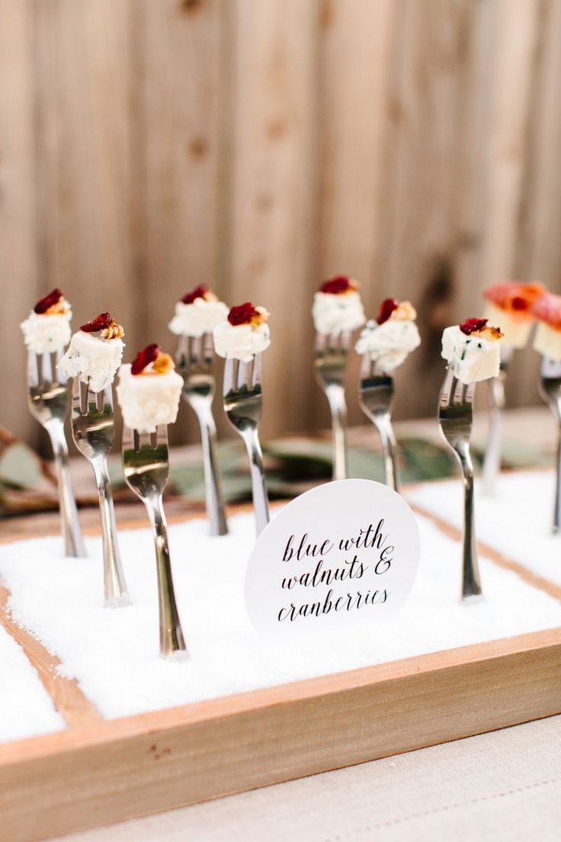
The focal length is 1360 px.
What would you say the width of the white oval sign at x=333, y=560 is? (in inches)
About 2.8 in.
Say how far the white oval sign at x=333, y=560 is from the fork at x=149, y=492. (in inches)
About 2.9 in.
